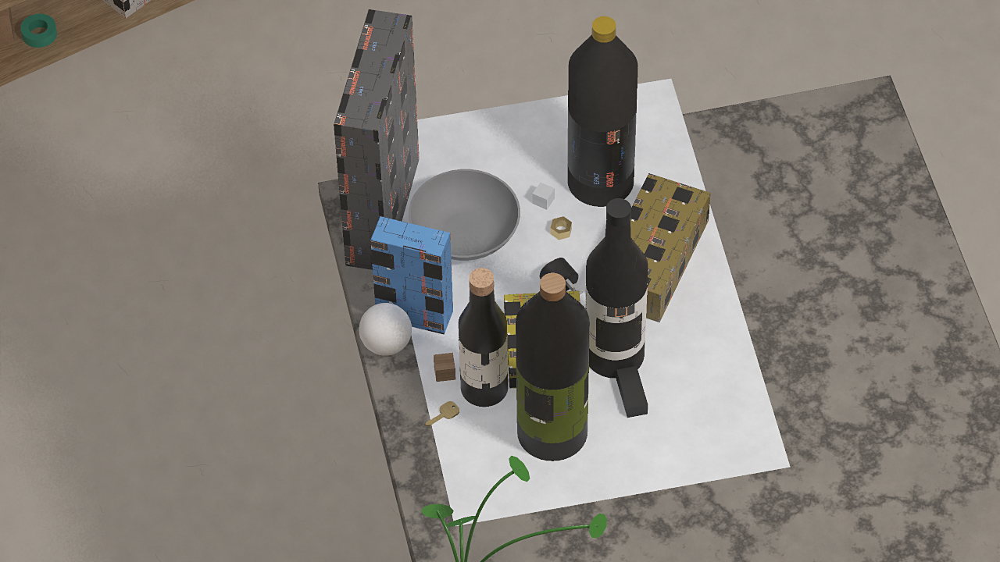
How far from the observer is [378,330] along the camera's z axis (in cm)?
400.9

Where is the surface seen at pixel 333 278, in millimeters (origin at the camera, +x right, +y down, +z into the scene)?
(-263, -4, 5046)

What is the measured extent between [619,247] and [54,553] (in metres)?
1.287

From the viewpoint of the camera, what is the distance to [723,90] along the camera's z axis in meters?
5.266

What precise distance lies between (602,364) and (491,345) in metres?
0.179

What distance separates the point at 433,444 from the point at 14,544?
1027mm

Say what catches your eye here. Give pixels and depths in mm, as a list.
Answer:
- box [667, 234]: 4091 mm
- bottle [601, 116]: 4047 mm

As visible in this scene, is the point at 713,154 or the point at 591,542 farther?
the point at 713,154

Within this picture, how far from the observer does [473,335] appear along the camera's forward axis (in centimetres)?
389.4

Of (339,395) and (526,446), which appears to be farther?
(339,395)

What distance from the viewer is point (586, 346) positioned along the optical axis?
3.807 m

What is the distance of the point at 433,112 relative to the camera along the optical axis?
17.210 ft

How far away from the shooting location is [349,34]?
534.9cm

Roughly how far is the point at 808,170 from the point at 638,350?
0.398 m

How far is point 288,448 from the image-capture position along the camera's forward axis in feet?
15.926

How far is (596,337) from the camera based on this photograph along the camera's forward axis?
3976mm

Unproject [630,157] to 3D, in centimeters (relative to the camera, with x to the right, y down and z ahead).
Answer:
(17.0, -16.1, 414.6)

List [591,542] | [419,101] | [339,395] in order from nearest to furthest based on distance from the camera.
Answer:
1. [591,542]
2. [339,395]
3. [419,101]
